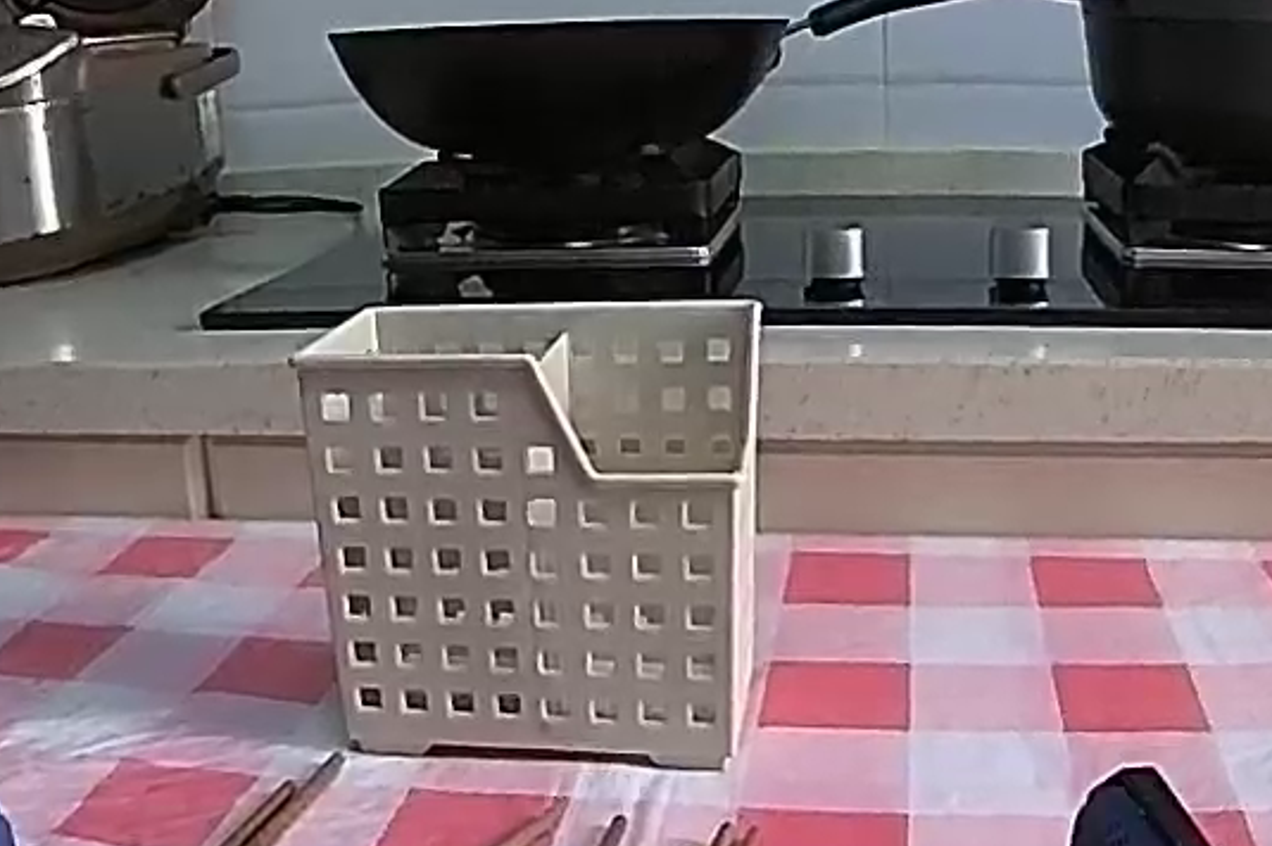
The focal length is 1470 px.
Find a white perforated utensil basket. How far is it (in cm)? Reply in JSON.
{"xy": [529, 483], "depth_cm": 47.4}
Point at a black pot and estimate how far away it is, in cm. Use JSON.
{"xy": [1254, 55], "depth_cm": 77.3}
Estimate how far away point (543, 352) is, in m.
0.542
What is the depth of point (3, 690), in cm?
57.8
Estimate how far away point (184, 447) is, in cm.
76.3
